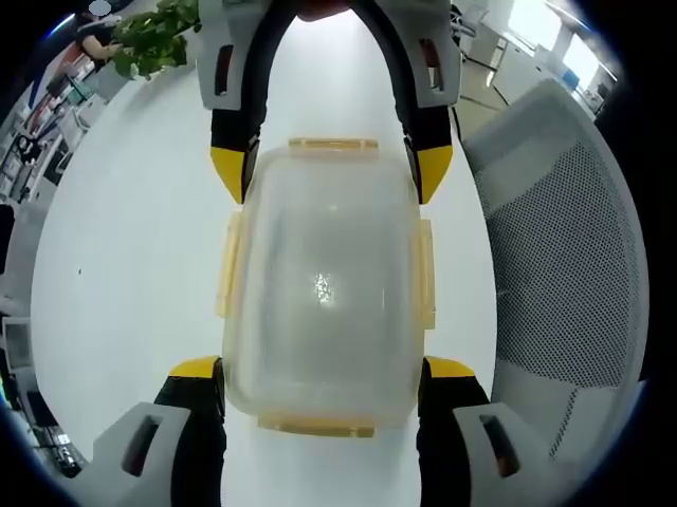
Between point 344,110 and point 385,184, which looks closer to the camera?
point 385,184

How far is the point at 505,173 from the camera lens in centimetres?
20.3

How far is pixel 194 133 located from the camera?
25.6 centimetres

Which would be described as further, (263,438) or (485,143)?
(485,143)

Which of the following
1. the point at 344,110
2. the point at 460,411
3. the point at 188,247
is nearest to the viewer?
the point at 460,411

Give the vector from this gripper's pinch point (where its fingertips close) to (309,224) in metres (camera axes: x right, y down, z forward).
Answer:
(-0.012, -0.070, 0.013)

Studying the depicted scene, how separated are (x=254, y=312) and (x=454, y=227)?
0.19 metres

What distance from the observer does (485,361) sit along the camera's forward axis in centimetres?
15.8

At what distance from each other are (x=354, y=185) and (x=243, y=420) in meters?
0.22

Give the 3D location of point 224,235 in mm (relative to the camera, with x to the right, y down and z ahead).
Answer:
(-106, -20, 203)

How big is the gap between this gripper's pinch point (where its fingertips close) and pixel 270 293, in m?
0.04

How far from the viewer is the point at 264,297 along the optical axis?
126 mm

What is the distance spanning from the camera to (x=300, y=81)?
11.07 inches

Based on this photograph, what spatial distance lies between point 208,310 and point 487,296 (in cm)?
26.5

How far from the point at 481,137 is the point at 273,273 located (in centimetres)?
30.1

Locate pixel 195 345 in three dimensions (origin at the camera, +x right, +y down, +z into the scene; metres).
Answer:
(-0.130, 0.086, 0.172)

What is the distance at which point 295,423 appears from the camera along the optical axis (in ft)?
0.30

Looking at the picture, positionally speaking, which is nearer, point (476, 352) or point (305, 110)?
point (476, 352)

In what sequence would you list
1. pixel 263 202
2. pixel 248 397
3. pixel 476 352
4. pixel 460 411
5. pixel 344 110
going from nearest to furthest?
1. pixel 460 411
2. pixel 248 397
3. pixel 263 202
4. pixel 476 352
5. pixel 344 110

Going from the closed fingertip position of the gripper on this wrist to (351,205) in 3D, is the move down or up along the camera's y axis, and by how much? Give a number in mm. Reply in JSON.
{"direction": "up", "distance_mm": 83}

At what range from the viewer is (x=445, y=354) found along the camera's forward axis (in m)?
0.16

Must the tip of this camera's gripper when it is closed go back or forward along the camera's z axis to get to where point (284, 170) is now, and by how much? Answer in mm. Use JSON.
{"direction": "forward", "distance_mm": 23}

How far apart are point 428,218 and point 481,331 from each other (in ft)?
0.40

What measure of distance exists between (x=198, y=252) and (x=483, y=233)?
296mm

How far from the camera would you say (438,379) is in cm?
7.8

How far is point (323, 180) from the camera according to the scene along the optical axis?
0.14 meters

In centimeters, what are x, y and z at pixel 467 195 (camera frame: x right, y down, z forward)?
(15.0, -6.7, 21.2)
